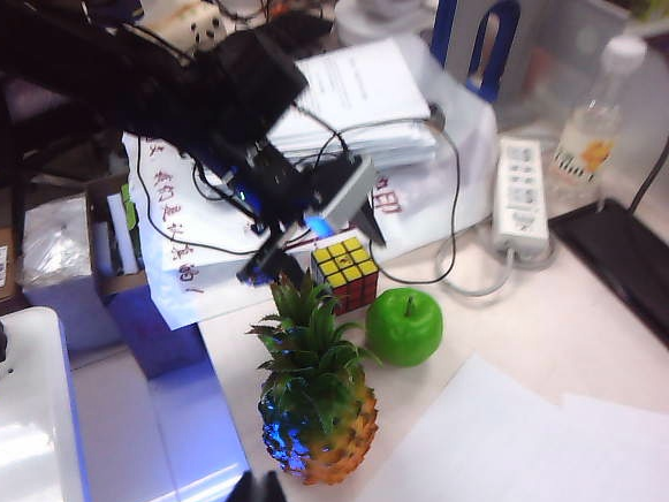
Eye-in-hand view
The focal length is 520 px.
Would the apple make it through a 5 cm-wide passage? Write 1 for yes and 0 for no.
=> 0
